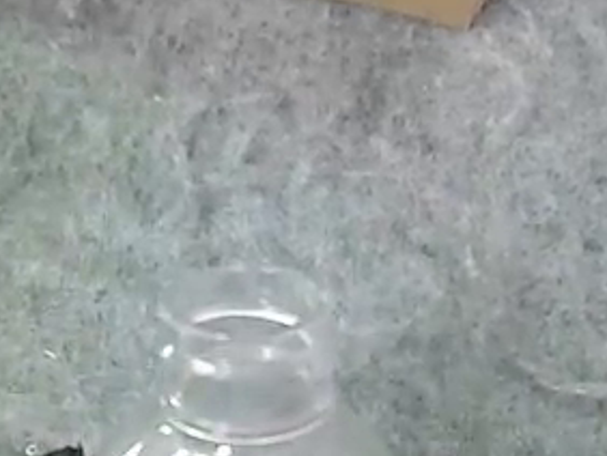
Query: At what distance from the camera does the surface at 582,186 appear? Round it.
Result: 23 centimeters
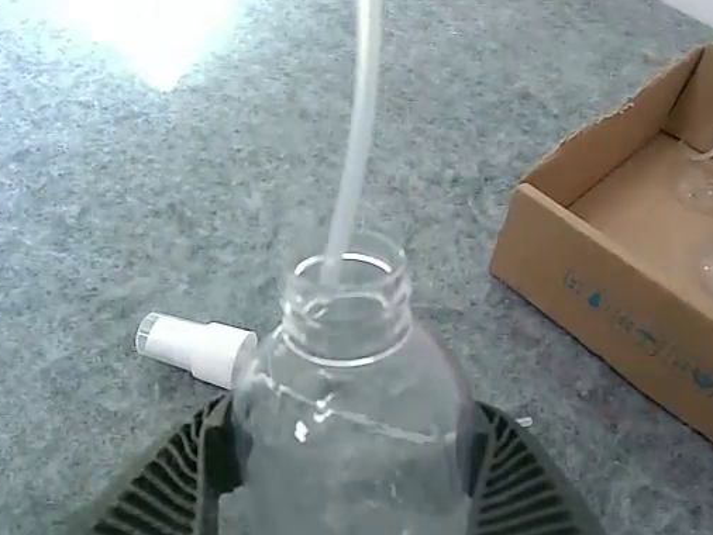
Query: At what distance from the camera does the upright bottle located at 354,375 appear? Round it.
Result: 11 centimeters
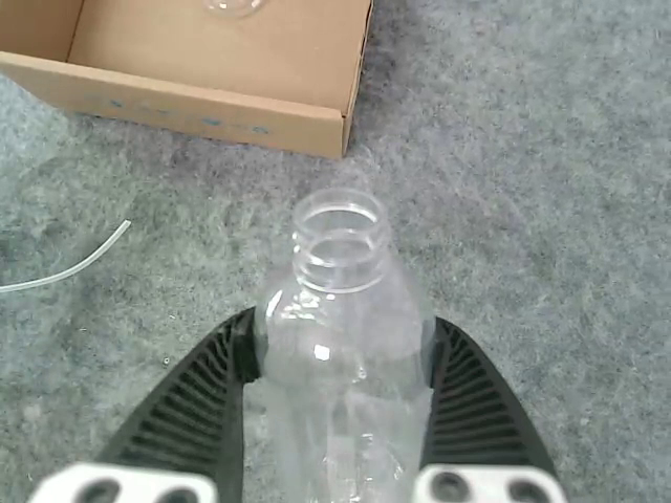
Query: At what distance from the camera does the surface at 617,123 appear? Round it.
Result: 26 centimeters
